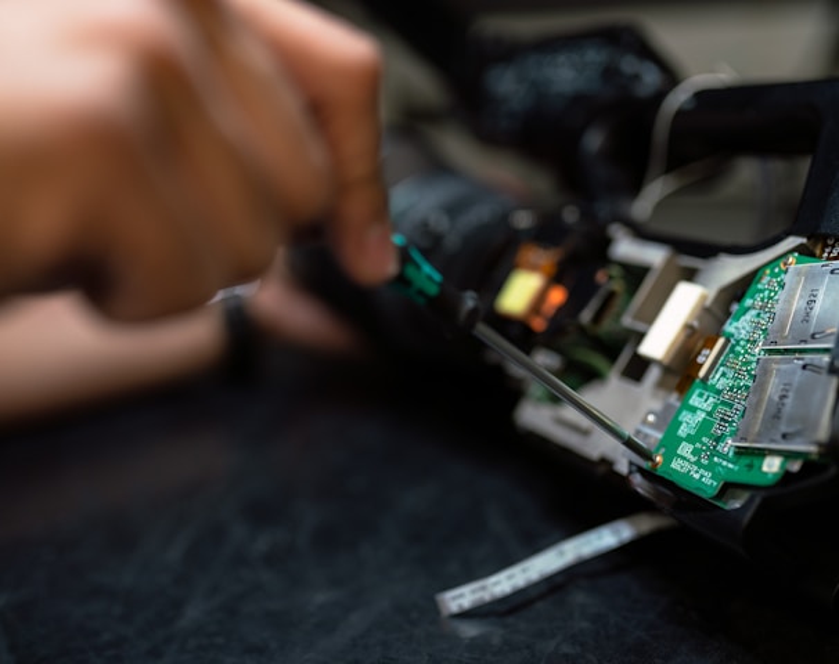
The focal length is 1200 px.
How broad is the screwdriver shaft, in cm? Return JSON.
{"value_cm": 0.4}

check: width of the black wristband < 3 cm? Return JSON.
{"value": true}

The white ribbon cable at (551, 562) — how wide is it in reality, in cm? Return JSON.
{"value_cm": 0.7}

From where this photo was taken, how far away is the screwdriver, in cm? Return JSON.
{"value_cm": 33.3}

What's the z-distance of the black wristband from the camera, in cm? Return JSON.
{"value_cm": 50.2}

